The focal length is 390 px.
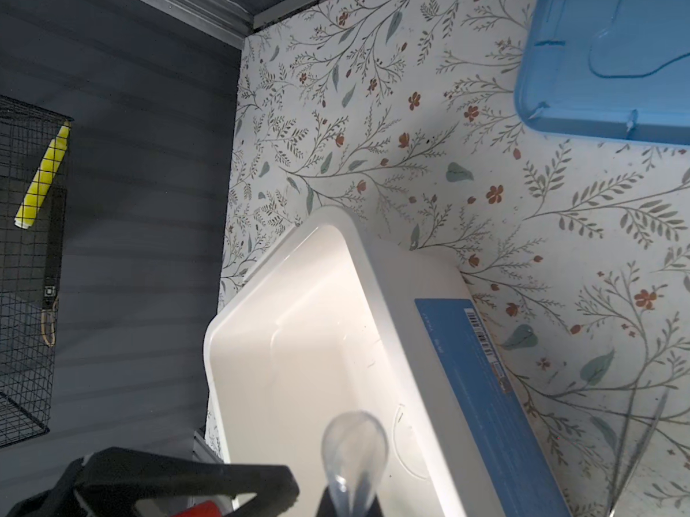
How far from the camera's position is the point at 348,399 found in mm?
465

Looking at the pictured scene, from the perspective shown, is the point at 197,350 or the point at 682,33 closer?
the point at 682,33

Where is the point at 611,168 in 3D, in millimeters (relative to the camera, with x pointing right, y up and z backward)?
(204, 64, -298)

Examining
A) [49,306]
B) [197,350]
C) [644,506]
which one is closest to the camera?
[644,506]

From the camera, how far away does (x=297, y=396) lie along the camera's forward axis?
1.397 feet

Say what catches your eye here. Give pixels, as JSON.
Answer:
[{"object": "clear pipette", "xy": [353, 444]}]

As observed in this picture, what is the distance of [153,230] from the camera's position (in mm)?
679

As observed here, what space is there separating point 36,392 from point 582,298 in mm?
721

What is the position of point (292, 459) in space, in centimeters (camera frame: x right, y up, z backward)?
(-5.5, -19.5, -39.1)

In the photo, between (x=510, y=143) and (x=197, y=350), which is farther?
(x=197, y=350)

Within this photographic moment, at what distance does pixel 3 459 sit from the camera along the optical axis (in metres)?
0.57

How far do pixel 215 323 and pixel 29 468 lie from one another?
0.49 metres

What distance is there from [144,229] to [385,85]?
461 millimetres

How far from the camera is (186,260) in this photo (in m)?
0.72

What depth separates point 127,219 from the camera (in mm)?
649

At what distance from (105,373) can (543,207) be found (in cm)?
69.4

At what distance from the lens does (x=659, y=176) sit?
0.28 meters

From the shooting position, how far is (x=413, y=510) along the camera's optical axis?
1.325 feet
